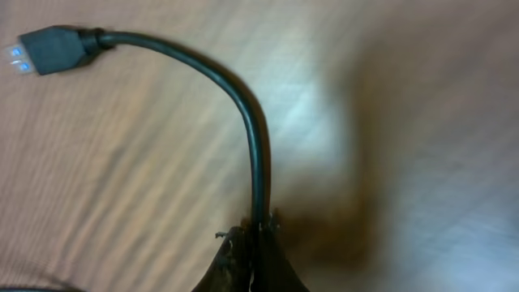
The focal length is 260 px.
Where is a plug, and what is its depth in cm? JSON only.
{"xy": [57, 49], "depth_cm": 10.3}
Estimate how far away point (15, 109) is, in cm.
12.7
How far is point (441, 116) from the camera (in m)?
0.073
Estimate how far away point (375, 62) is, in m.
0.076
